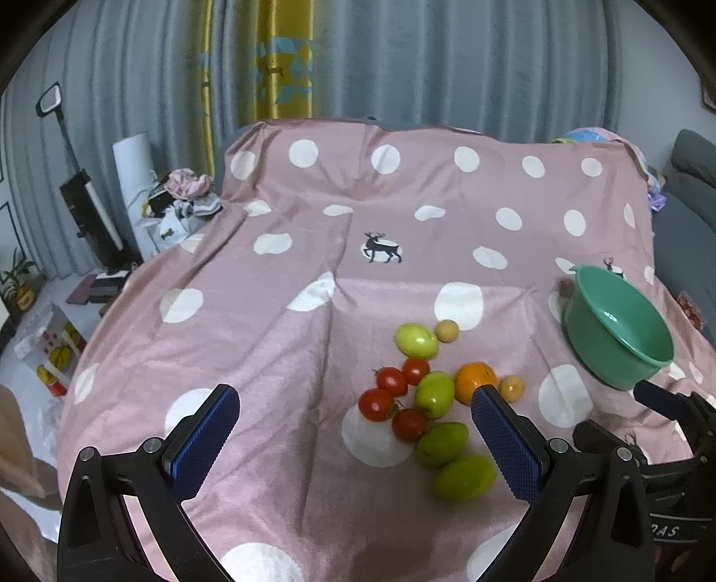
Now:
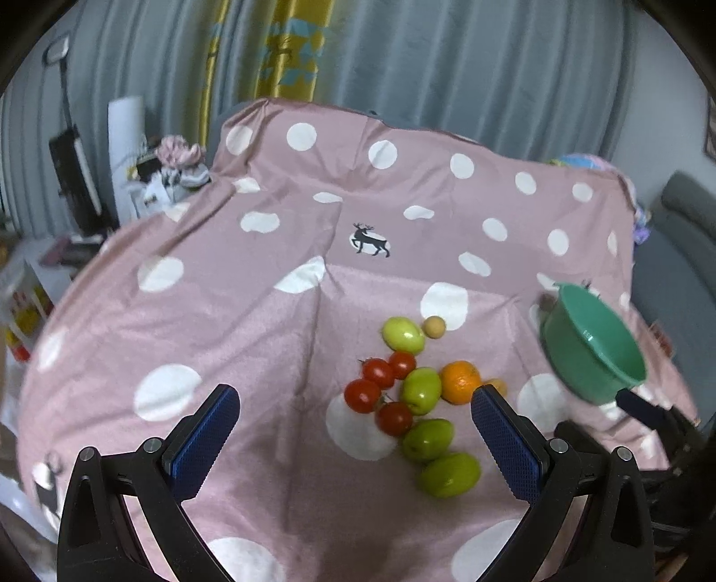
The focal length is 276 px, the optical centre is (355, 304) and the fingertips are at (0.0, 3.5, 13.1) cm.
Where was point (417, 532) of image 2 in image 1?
[431, 535]
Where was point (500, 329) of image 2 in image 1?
[516, 323]
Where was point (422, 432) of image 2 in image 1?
[435, 436]
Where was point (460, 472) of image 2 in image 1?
[475, 474]
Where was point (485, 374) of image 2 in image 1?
[501, 372]
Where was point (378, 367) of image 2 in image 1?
[390, 376]
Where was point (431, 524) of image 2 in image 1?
[446, 526]
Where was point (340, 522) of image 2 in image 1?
[351, 526]
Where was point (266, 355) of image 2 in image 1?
[281, 374]
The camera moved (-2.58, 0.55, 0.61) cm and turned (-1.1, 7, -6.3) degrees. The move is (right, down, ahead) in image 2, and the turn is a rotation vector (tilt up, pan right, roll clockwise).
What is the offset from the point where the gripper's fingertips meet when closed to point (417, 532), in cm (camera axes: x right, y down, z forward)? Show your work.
Same point in image 1: (431, 535)
Lens distortion: too large to triangulate
Estimated depth ~ 14.5 cm
Right of the camera ~ 4.5 cm
Down from the camera ~ 16.5 cm
Offset = (right, down, depth) - fingertips = (4.5, 16.5, 14.5) - (0.0, 3.5, 13.1) = (4.5, 13.0, 1.4) cm
Between the fingers? no
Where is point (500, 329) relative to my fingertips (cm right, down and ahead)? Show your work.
Same point in image 1: (516, 323)
Lens distortion: too large to triangulate
Estimated depth ~ 32.0 cm
Right of the camera ~ 18.6 cm
Down from the camera ~ 3.1 cm
Offset = (right, down, depth) - fingertips = (18.6, 3.1, 32.0) - (0.0, 3.5, 13.1) = (18.6, -0.4, 18.9) cm
Between the fingers? no
